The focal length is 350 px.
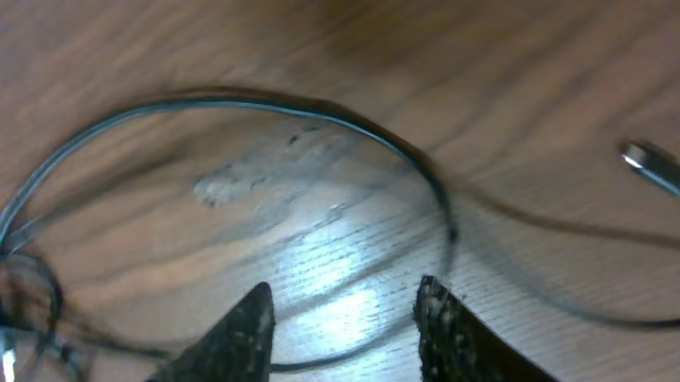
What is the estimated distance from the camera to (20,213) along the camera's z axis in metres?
0.188

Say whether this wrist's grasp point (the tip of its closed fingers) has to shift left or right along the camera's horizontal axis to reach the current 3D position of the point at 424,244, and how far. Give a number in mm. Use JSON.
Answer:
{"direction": "right", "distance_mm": 45}

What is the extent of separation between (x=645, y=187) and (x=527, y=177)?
0.054m

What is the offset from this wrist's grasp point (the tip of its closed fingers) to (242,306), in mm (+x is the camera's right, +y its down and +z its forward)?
(-21, -9, -17)

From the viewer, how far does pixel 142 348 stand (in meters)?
0.210

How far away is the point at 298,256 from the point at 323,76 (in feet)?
0.300

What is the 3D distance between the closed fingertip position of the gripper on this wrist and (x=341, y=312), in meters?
0.102

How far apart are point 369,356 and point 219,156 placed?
13.9 cm

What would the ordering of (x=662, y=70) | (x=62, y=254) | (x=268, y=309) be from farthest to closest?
1. (x=62, y=254)
2. (x=662, y=70)
3. (x=268, y=309)

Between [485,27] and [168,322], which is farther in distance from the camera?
[168,322]

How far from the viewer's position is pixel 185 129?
16.7 centimetres

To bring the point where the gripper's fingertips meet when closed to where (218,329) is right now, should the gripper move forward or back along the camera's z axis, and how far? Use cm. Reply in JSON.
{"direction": "back", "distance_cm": 2.7}

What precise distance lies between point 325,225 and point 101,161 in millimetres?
119

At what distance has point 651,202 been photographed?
16.0 cm

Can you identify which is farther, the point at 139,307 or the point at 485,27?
the point at 139,307

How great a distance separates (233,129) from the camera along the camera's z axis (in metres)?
0.165

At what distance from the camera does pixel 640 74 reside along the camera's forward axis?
0.475ft

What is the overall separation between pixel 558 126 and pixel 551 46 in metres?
0.035

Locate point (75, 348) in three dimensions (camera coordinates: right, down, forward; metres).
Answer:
(-0.164, 0.100, 0.214)

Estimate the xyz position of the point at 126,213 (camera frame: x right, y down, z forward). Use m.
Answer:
(-0.112, 0.013, 0.183)

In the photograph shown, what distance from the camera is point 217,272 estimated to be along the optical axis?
0.189 metres

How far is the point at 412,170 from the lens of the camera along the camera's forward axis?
0.164 meters

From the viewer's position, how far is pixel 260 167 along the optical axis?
0.169 m

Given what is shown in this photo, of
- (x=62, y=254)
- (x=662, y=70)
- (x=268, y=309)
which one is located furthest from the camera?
(x=62, y=254)

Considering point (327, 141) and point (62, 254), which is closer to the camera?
point (327, 141)

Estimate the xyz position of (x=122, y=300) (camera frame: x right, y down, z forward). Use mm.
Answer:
(-125, 65, 200)

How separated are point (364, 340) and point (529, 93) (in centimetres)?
15.2
